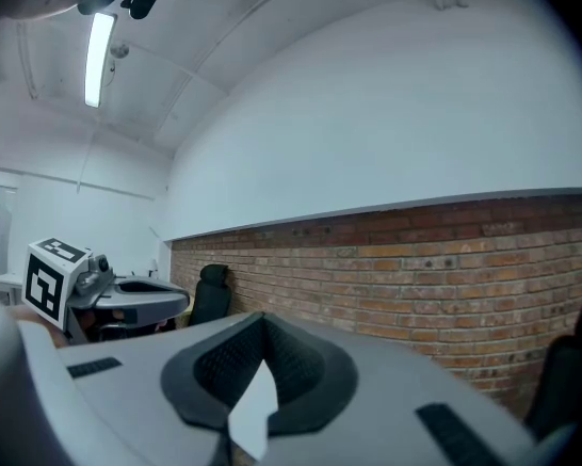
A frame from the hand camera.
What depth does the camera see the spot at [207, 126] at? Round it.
5 ft
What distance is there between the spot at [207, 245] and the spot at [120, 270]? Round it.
5 ft
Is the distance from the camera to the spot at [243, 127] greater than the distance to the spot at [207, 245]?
no
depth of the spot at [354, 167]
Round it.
2 ft
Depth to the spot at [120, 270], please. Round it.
5 ft
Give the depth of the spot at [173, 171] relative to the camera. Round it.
7 ft
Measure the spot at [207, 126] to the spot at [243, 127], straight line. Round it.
3 ft
